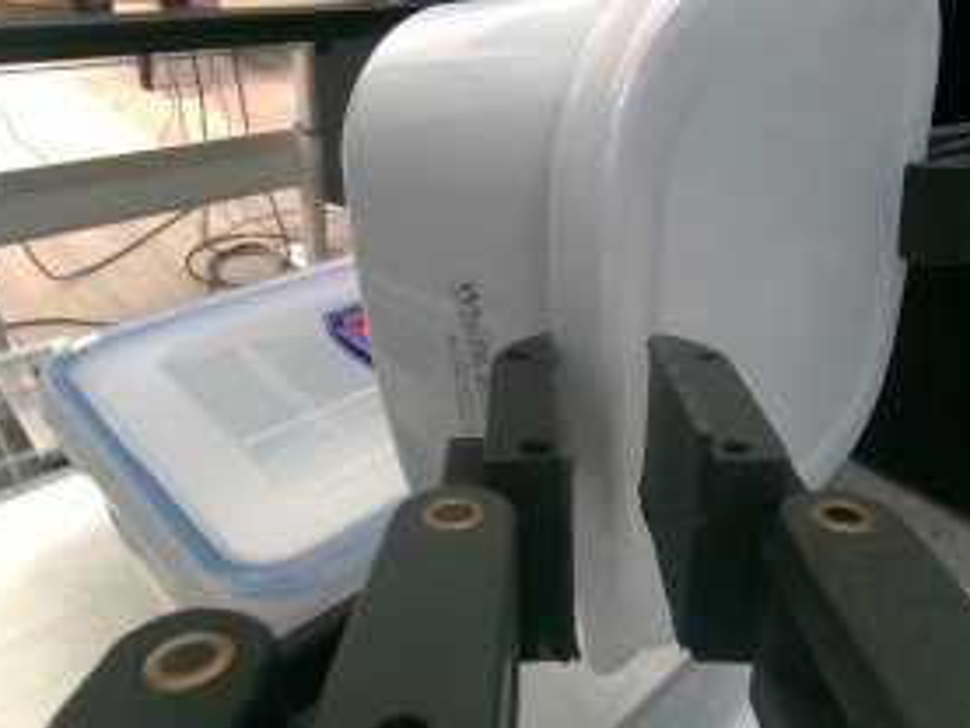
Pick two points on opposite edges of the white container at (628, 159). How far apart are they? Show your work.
Physical size ≈ 13.1 cm
Edge pixels: (376, 334), (891, 334)
Apparent size = 891 - 376 = 515 px
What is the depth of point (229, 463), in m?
0.20
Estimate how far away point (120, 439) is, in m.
0.20
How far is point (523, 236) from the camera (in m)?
0.13
